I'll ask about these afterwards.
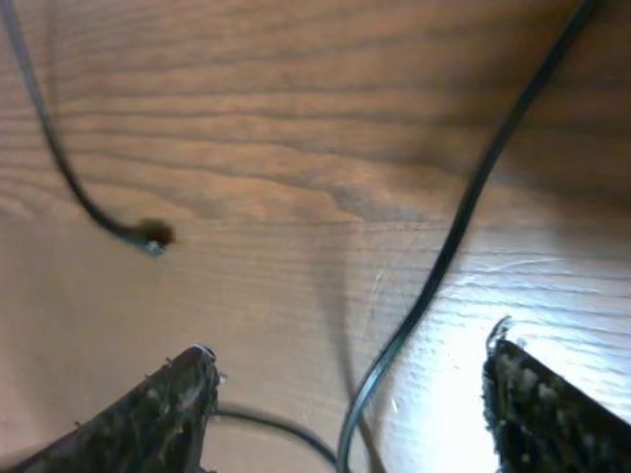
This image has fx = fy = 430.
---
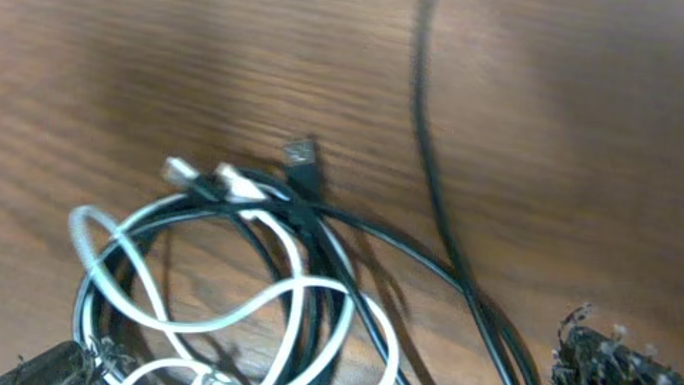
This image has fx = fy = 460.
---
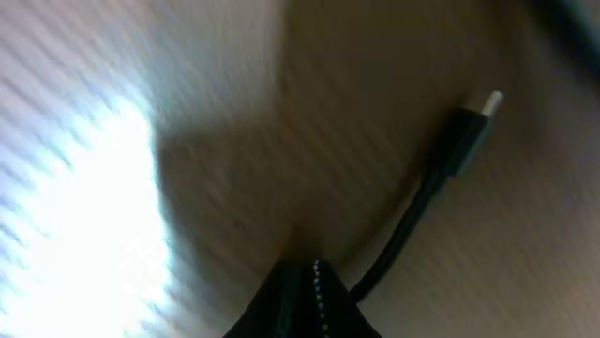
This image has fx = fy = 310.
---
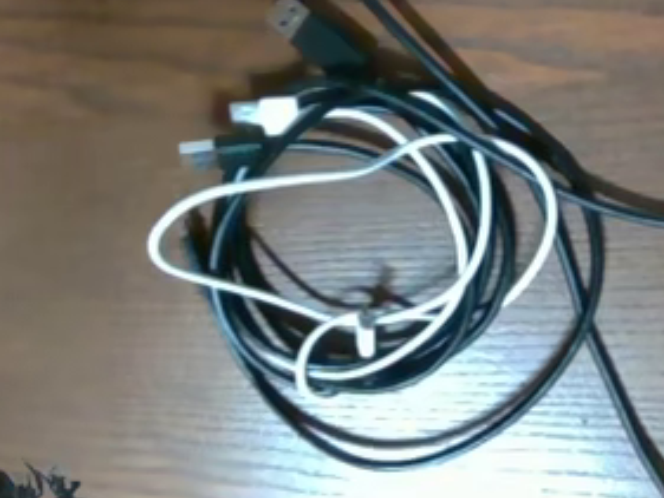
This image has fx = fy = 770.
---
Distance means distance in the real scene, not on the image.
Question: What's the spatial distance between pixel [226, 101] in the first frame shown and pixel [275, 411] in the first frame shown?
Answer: 14.6cm.

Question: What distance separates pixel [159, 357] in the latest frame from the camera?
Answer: 33.3cm.

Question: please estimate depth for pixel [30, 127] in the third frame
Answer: 6.8cm.

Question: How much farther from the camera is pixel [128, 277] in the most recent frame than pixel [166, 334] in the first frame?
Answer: 8.7cm.

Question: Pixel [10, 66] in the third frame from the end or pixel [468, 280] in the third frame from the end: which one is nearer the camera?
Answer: Pixel [468, 280] in the third frame from the end.

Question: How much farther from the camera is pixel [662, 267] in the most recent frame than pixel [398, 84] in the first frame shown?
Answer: 11.9cm.

